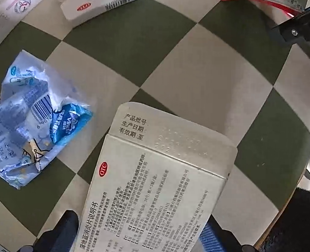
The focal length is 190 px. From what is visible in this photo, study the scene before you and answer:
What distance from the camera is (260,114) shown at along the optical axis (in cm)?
12.0

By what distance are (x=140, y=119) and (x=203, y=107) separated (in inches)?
1.70

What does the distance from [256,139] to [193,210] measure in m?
0.069

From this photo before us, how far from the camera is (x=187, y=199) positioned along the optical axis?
95 millimetres

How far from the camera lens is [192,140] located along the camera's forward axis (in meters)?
0.100

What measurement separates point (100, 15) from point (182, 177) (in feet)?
0.433

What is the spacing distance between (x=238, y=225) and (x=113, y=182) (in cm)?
9.8

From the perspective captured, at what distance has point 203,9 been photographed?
4.97 inches

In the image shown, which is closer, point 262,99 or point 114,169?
point 114,169

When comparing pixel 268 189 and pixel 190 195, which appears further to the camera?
pixel 268 189

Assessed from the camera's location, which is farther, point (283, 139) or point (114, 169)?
point (283, 139)

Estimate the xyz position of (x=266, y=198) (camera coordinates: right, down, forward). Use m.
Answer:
(0.088, 0.050, 0.116)

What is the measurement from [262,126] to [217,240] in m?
0.084

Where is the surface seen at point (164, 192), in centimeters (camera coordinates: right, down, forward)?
(0.6, 3.6, 9.5)

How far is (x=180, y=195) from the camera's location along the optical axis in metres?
0.095

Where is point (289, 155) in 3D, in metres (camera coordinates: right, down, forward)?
(0.110, 0.018, 0.120)

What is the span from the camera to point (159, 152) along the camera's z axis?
3.78 inches

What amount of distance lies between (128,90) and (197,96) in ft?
0.146

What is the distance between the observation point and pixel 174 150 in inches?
3.83

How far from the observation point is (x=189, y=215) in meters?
0.094

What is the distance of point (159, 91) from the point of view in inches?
4.69
